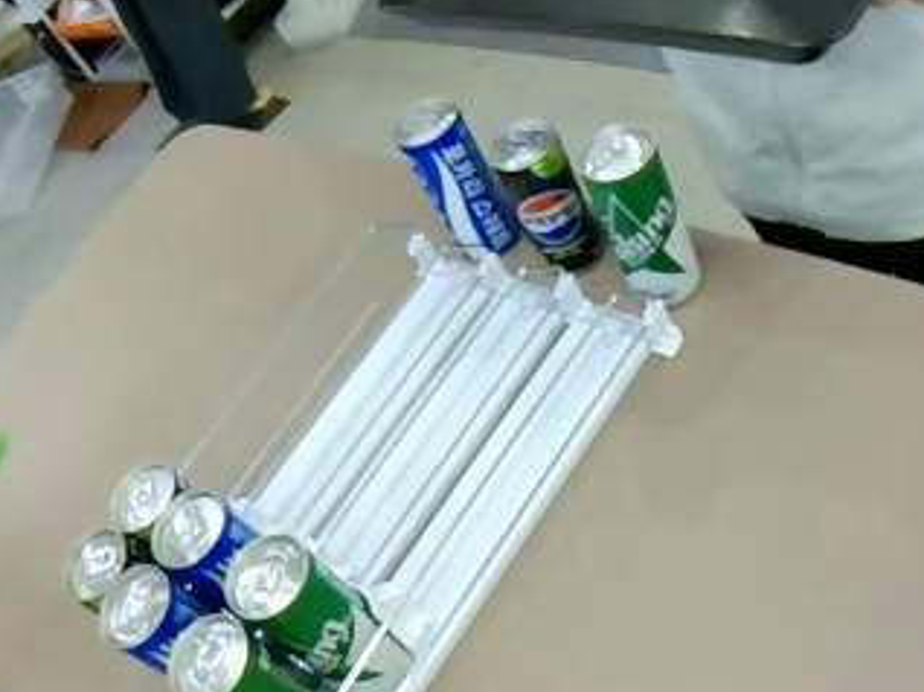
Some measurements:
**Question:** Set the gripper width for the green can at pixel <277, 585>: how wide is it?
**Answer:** 5.0 centimeters

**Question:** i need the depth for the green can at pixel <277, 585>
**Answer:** 54.3 centimeters

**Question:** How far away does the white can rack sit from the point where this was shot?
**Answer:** 75.9 centimeters

